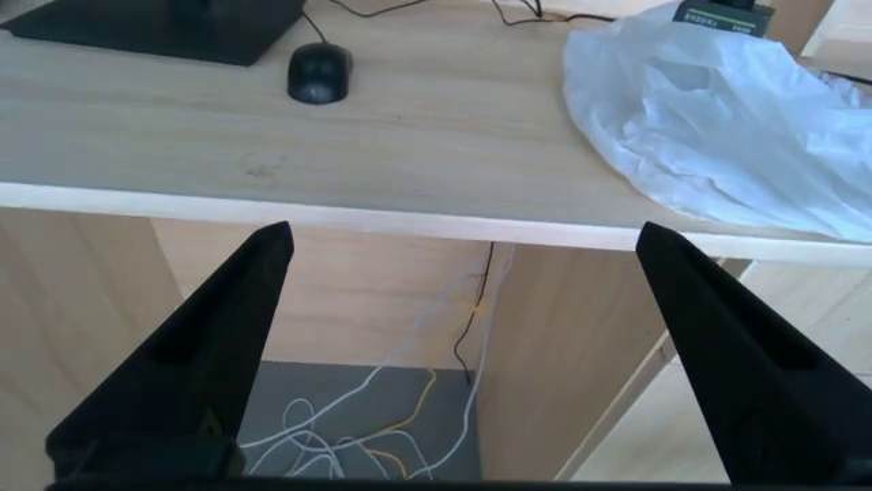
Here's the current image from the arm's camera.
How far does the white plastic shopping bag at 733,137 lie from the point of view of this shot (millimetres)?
Its depth is about 318 mm.

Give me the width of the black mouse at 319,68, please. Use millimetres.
Somewhere near 53 mm.

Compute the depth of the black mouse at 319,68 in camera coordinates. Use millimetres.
387 mm or so.

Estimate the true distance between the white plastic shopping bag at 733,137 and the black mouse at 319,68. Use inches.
About 13.1 in, straight-line.

